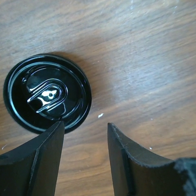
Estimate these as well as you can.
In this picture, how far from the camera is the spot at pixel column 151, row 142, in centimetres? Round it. 22 cm
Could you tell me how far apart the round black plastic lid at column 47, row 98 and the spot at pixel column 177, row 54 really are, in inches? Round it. 6 in
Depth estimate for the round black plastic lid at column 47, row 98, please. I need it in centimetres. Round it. 18 cm
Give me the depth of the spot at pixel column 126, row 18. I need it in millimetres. 169 mm
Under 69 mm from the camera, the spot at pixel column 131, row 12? No
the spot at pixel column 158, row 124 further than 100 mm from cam Yes
